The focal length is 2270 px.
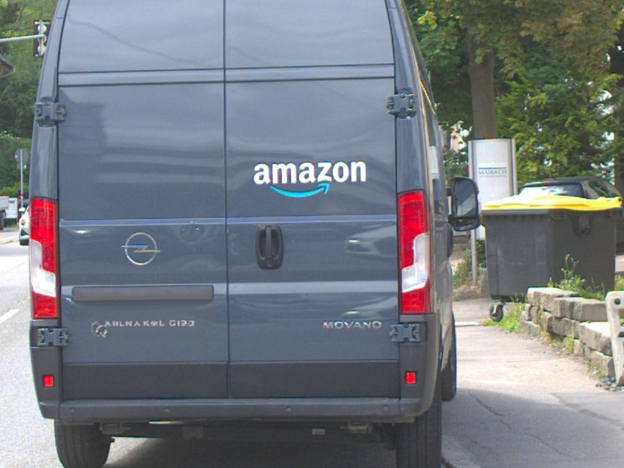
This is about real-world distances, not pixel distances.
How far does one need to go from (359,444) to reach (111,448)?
50.3 inches

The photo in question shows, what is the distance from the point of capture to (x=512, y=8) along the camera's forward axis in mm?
28779

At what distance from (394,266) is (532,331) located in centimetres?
1206

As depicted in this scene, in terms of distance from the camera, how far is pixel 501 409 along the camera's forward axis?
15723 mm

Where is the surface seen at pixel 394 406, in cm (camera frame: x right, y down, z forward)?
(40, 82, 1092)

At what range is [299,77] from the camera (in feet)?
35.9

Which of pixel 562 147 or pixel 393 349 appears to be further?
pixel 562 147

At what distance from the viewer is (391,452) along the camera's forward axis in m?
11.7

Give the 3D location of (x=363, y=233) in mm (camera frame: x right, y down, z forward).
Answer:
(242, -4, 10847)

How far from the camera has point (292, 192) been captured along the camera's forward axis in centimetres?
1090

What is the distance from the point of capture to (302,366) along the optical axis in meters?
10.9

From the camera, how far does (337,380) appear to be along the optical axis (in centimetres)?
1093

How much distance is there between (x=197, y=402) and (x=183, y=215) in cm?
90

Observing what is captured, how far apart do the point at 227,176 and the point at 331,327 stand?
88 cm

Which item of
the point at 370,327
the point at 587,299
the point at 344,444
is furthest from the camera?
the point at 587,299

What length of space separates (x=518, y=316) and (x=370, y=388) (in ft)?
45.2

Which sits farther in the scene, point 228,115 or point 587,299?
point 587,299

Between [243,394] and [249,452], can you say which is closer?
[243,394]

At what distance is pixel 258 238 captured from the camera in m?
10.9

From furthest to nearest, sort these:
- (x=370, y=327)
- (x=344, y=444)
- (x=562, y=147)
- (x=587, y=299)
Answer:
(x=562, y=147), (x=587, y=299), (x=344, y=444), (x=370, y=327)

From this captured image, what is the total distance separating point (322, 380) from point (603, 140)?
34.7m

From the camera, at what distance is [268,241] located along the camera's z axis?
1090cm

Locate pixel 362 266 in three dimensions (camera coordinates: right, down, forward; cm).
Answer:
(24, 15, 1088)
